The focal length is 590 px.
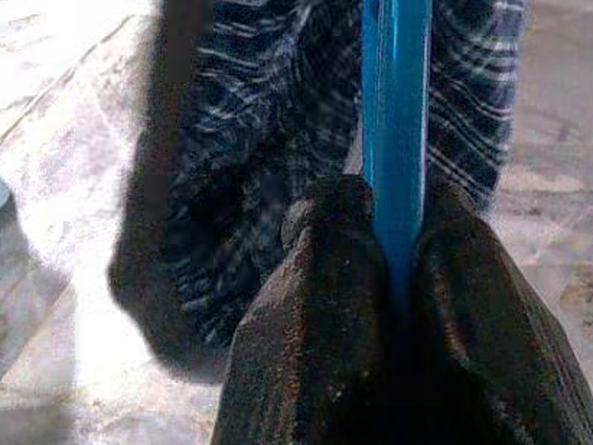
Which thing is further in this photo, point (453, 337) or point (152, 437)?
point (152, 437)

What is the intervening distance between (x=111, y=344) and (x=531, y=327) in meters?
0.923

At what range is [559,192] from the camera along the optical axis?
1.074m

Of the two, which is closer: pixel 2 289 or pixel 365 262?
pixel 365 262

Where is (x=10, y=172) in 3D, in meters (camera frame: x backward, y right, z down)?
(-1.115, -0.520, -0.092)

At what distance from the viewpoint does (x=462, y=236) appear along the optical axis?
7.1 cm

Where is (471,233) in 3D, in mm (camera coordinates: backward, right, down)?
(-71, 22, 1)

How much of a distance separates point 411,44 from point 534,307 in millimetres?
35

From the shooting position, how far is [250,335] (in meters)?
0.067

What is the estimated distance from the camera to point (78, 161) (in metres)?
1.132

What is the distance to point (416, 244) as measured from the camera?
0.073m

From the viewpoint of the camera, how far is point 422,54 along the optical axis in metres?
0.072

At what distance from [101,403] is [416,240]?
0.881m

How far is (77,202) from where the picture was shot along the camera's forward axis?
107.5 centimetres

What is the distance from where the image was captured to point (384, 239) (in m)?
0.074

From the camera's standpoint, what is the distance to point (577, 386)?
0.195 feet

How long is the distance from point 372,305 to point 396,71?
0.095 feet

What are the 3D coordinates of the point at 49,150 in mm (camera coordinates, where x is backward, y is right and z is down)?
(-1149, -466, -137)

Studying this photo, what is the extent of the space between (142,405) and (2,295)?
30.3cm

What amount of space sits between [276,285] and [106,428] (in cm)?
86.3

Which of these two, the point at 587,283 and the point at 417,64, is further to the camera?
the point at 587,283
